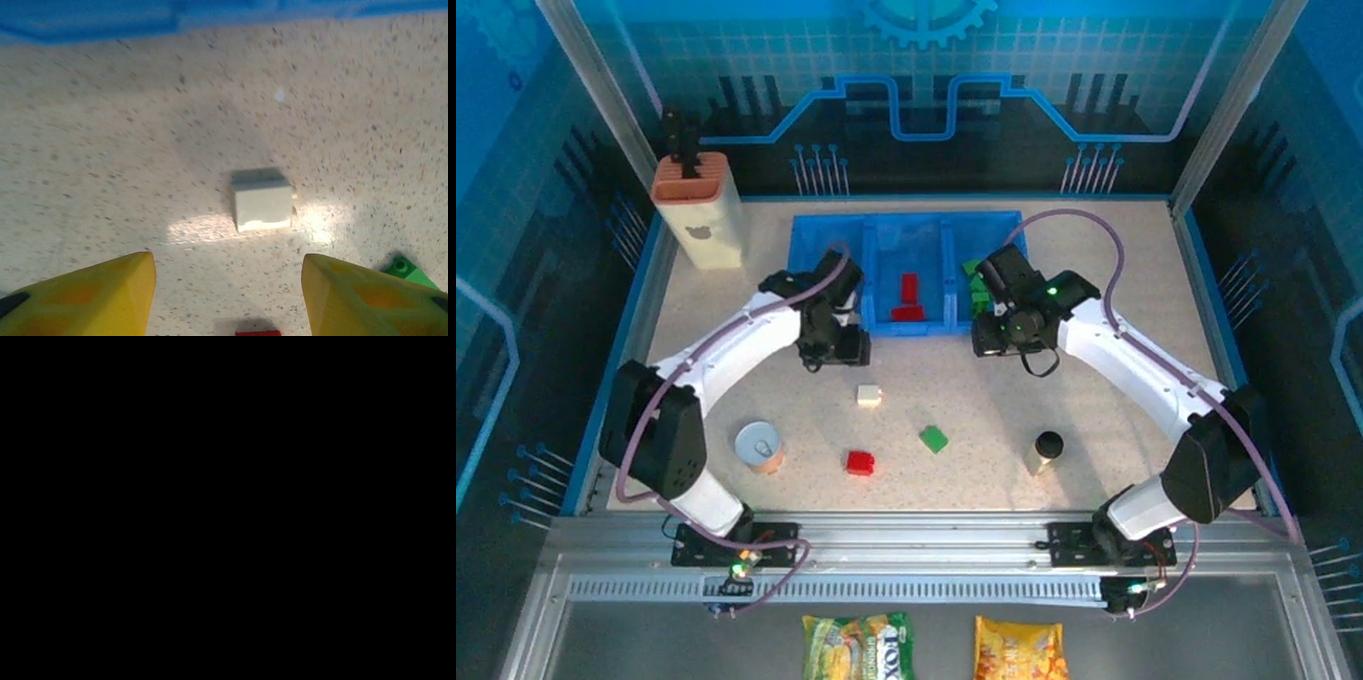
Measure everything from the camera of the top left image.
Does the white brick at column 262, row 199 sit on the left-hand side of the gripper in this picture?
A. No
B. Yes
A
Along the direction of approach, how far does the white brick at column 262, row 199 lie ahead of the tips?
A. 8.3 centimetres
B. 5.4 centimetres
A
